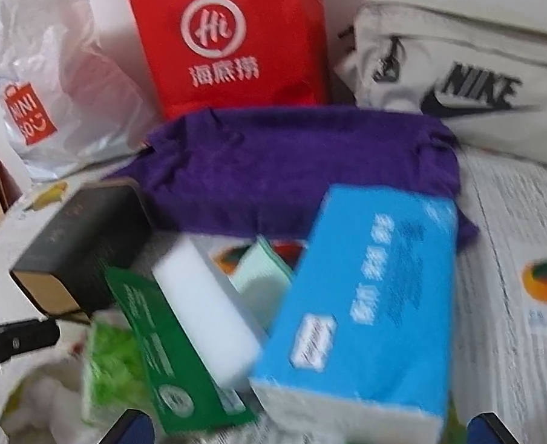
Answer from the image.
**Question:** Compute the depth of the spot at pixel <32, 360> in camera coordinates. Tell me briefly.
**Answer:** Close to 10.0 inches.

**Question:** Which sits further from the lens, the spot at pixel <366, 112> or the spot at pixel <114, 380>? Tell me briefly.
**Answer:** Farther: the spot at pixel <366, 112>

**Question:** So how far away from us is the spot at pixel <153, 231> in this picture? Tell me briefly.
**Answer:** Roughly 13.9 inches.

